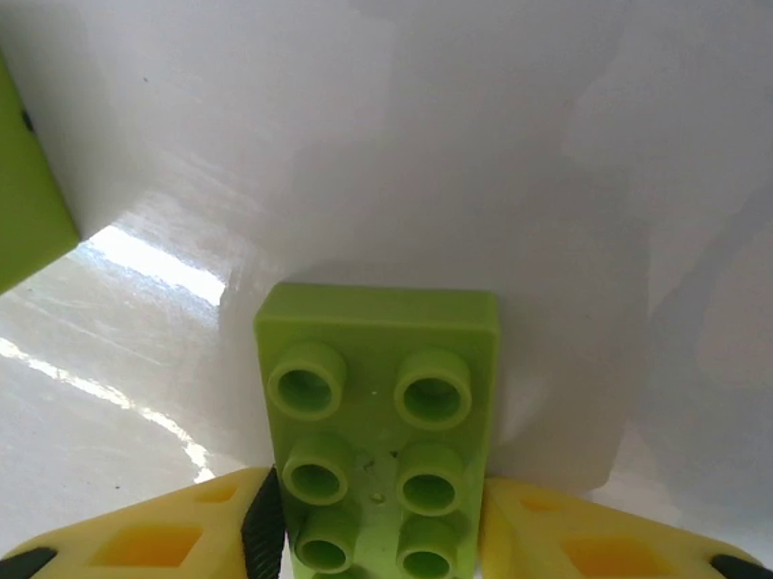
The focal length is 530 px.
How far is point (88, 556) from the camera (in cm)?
6.2
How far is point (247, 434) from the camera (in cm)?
9.1
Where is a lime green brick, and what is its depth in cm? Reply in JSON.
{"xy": [380, 376], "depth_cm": 7.0}
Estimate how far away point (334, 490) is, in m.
0.08
